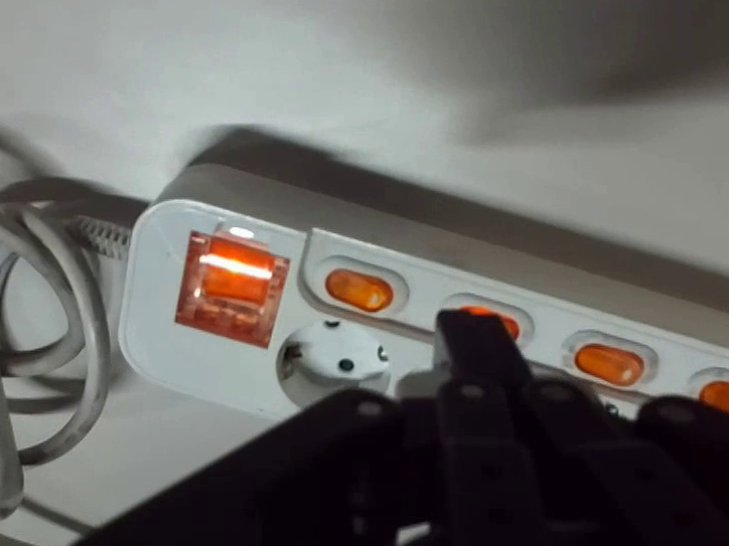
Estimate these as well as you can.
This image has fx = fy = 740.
<question>Point to a big red switch, then give the depth in millimeters. If it isn't there, say "n/a".</question>
<answer>[236, 278], 238 mm</answer>
